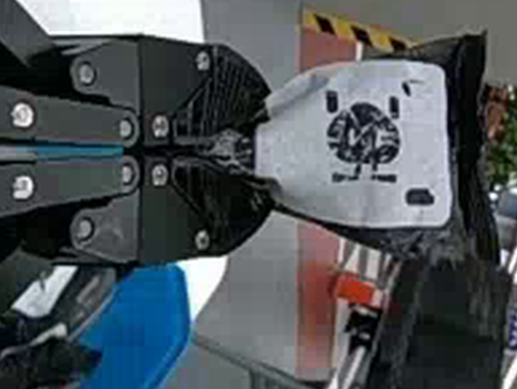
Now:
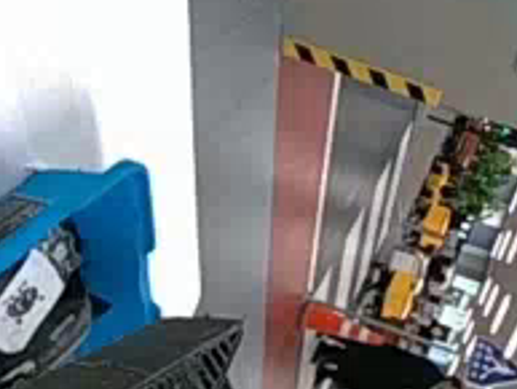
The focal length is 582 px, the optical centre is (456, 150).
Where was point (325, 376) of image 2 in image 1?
[359, 345]
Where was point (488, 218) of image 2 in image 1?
[515, 187]
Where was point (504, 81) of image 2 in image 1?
out of view
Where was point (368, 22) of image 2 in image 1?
out of view
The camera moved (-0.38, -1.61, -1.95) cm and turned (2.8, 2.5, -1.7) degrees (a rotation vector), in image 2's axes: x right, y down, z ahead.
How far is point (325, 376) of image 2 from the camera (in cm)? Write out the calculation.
Same point in image 1: (359, 345)
Lens distortion: small
Without the rotation = (359, 345) rotated by (-2.8, -2.5, 1.7) degrees = (324, 376)
Disparity in x = 324 − 325 = -1 px, too small to triangulate
Depth ≈ 553.4 cm
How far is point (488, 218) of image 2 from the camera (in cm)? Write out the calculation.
Same point in image 1: (515, 187)
Lens distortion: small
Without the rotation = (515, 187) rotated by (-2.8, -2.5, 1.7) degrees = (488, 217)
Disparity in y = 217 − 218 = -1 px, too small to triangulate
Depth ≈ 770.4 cm
